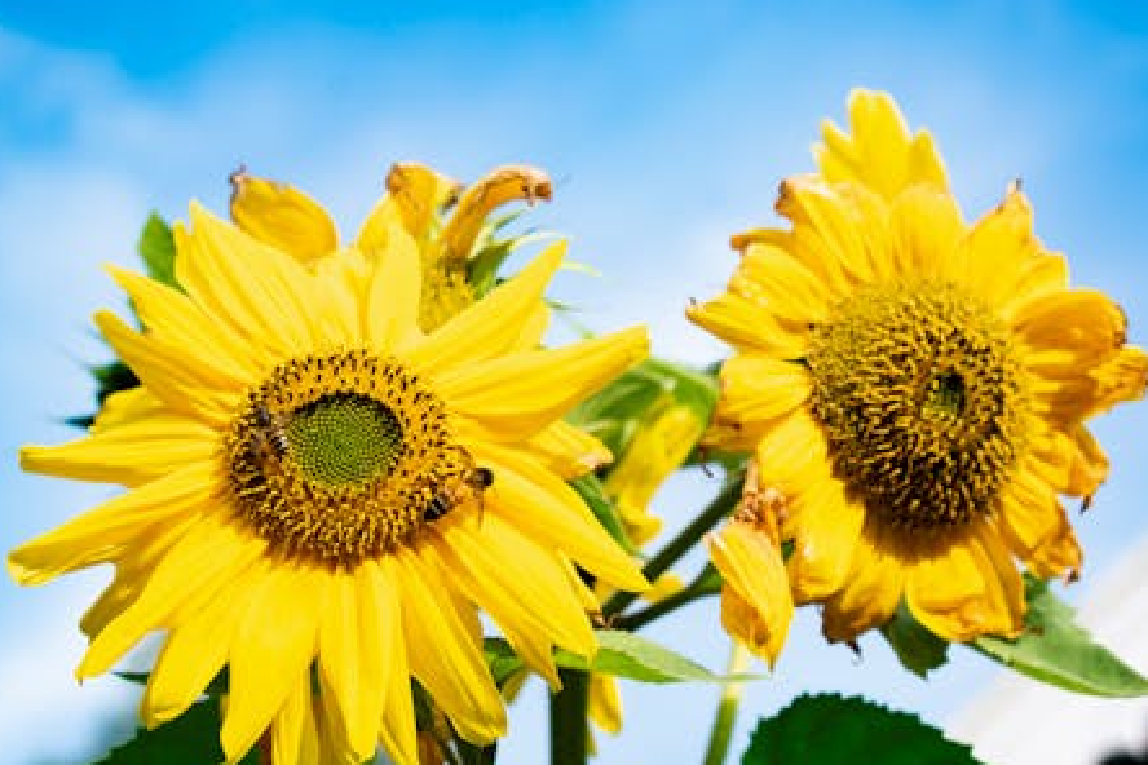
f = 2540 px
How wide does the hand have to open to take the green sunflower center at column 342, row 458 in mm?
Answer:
44 mm
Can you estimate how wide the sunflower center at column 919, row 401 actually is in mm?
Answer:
52 mm
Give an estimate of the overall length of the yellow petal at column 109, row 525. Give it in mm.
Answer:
40 mm
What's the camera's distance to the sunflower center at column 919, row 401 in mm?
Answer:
523 mm
